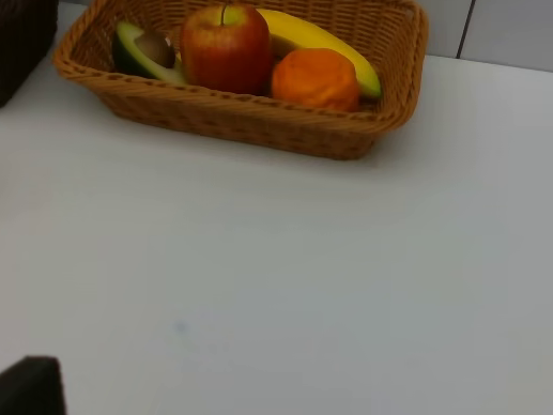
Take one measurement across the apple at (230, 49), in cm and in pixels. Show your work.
Real size ~ 7.6 cm
Opposite edges: (180, 49), (271, 49)
Size in pixels = 271 - 180 = 91 px
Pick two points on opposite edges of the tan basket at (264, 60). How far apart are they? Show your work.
Real size ~ 29.0 cm
Opposite edges: (71, 29), (419, 86)
Size in pixels = sqrt((419 - 71)**2 + (86 - 29)**2) = 353 px
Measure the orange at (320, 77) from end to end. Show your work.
Real size ~ 7.1 cm
Opposite edges: (274, 70), (359, 83)
Size in pixels = sqrt((359 - 274)**2 + (83 - 70)**2) = 86 px
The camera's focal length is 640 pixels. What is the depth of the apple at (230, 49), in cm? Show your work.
Depth = focal length * real size / size in pixels = 640 * 7.6 / 91 = 53.5 cm
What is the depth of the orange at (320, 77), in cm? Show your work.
Depth = focal length * real size / size in pixels = 640 * 7.1 / 86 = 52.8 cm
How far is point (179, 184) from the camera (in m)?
0.526
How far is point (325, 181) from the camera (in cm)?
53.9
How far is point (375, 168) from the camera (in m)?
0.554
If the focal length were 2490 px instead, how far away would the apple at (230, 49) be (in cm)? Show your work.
Depth = focal length * real size / size in pixels = 2490 * 7.6 / 91 = 208.0 cm
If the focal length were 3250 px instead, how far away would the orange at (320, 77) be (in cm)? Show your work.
Depth = focal length * real size / size in pixels = 3250 * 7.1 / 86 = 268.3 cm
